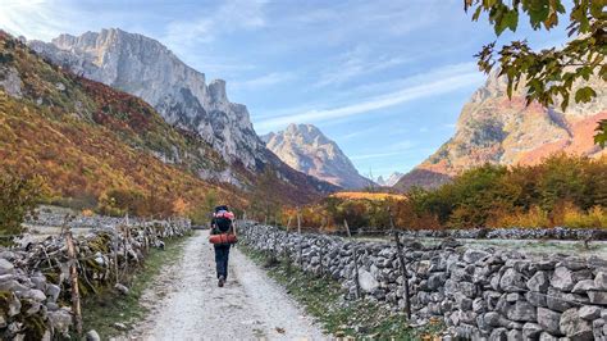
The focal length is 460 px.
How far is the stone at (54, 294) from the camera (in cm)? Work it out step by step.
Opposite edges: (53, 283), (53, 302)
Actual size ≈ 29.1 cm
Apparent size = 302 − 283 = 19 px
Depth = focal length × actual size / apparent size = 460 × 29.1 / 19 = 704.5 cm
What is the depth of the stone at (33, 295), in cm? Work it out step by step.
Opposite edges: (24, 292), (46, 299)
Actual size ≈ 32.4 cm
Apparent size = √((46 − 24)² + (299 − 292)²) = 23 px
Depth = focal length × actual size / apparent size = 460 × 32.4 / 23 = 648.0 cm
